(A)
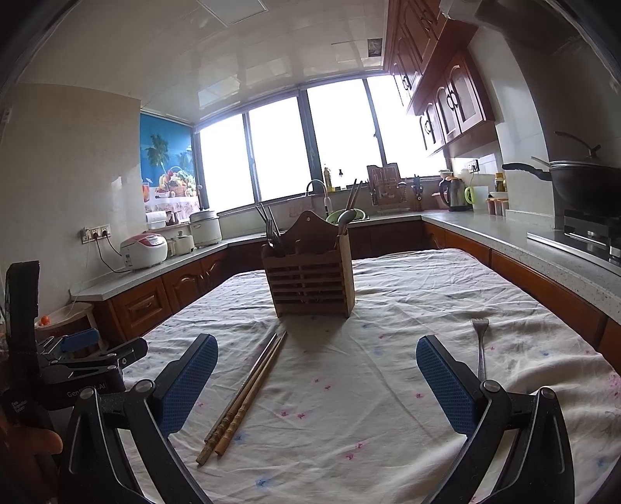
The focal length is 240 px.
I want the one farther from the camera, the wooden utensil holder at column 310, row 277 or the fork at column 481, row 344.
That's the wooden utensil holder.
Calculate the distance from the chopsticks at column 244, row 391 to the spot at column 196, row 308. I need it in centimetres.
Around 38.3cm.
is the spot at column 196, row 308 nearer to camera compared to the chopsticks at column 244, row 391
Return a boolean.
False
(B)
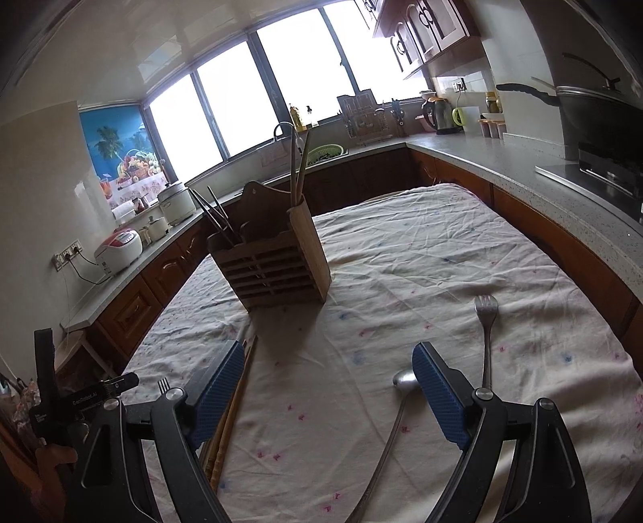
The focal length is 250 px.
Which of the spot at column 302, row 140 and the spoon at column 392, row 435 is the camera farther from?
The spot at column 302, row 140 is further.
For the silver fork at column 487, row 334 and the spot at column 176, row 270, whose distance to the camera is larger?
the spot at column 176, row 270
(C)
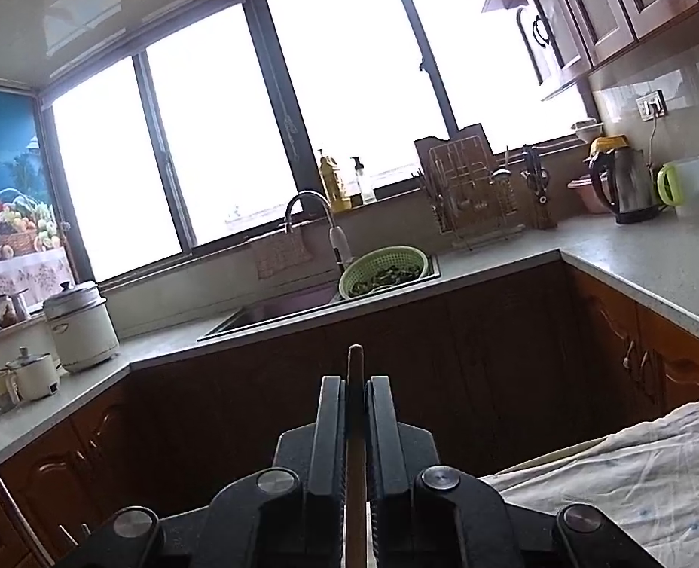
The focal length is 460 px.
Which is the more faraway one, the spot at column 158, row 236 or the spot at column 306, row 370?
The spot at column 158, row 236, I'd say.
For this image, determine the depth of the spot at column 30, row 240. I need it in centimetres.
The spot at column 30, row 240 sits about 188.8cm away.
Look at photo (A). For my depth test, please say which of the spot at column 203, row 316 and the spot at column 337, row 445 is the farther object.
That's the spot at column 203, row 316.
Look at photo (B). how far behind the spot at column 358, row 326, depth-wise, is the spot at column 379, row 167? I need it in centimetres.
Around 103.0cm deeper.
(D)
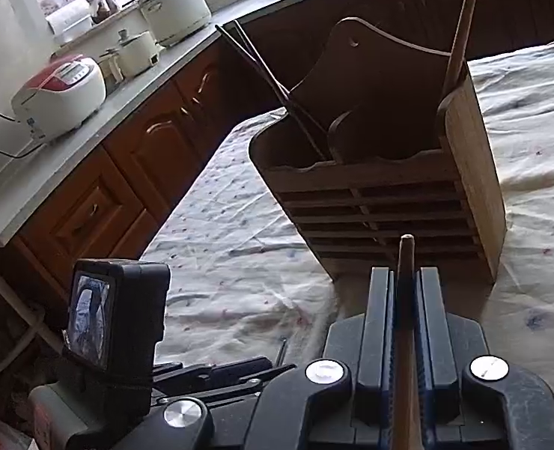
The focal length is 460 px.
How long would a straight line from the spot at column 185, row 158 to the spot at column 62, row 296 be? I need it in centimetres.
It comes to 60.6cm.
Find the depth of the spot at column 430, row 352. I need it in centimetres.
It's about 8.3cm away.
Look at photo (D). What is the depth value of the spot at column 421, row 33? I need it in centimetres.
I'd estimate 133.6cm.
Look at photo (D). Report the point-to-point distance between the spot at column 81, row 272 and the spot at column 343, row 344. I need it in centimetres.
It comes to 21.5cm.
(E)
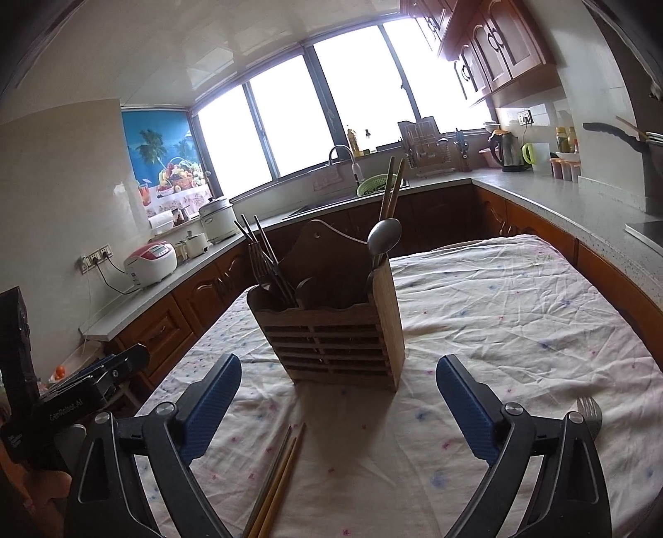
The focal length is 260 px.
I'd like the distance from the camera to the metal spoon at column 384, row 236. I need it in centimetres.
Roughly 21.8cm from the viewpoint.
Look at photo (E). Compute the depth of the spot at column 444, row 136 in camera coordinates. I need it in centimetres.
It's roughly 139.9cm from the lens.
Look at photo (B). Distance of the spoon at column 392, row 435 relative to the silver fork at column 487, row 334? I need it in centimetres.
It's about 13.6cm.
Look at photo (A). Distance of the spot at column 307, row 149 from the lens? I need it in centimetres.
Looks like 217.1cm.
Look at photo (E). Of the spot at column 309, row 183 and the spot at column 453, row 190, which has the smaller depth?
The spot at column 453, row 190 is closer.
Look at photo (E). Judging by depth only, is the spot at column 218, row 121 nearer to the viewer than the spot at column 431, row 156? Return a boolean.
False
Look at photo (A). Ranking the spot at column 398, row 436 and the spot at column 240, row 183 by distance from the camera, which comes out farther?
Farther: the spot at column 240, row 183
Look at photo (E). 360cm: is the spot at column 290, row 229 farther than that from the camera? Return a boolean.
False
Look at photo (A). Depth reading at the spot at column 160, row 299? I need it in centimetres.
The camera is 108.0cm from the spot at column 160, row 299.
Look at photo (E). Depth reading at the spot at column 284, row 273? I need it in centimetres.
About 31.0cm.
